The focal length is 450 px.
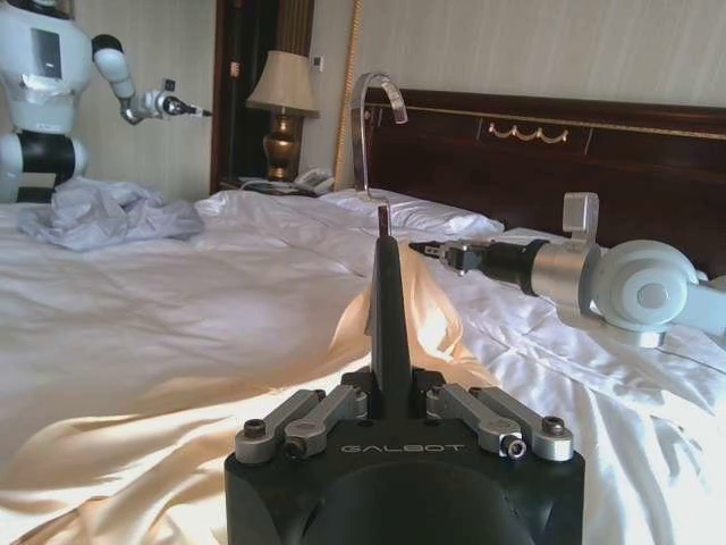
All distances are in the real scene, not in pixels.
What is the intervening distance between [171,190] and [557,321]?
3.457 meters

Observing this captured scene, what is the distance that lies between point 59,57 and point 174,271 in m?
1.044

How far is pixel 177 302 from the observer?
84.8cm

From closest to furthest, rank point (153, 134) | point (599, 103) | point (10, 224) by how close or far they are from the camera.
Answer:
point (10, 224)
point (599, 103)
point (153, 134)

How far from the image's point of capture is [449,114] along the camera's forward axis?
2120mm

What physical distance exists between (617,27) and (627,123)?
0.372 metres

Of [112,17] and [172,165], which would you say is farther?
[172,165]

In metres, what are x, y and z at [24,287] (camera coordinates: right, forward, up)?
(-0.625, 0.810, -0.017)

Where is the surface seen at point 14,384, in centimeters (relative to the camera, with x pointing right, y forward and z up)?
(-43.6, 54.8, -13.1)

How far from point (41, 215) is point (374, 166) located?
1.643 metres

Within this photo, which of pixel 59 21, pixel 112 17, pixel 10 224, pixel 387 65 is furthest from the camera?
pixel 112 17

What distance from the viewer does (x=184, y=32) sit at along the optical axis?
10.929 feet

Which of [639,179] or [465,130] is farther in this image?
[465,130]

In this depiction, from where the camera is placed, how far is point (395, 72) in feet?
7.773

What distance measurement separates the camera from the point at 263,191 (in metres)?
2.426

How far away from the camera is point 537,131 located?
1854 millimetres

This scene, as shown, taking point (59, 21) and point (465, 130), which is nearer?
point (59, 21)

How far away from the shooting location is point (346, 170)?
8.884 ft

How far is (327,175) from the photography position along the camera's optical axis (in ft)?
8.642

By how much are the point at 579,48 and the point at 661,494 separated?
1755 millimetres

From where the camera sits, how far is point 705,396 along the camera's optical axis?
0.710m

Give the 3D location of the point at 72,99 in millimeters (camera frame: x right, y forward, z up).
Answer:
(-1033, 1556, 631)

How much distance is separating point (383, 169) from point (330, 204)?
665 mm
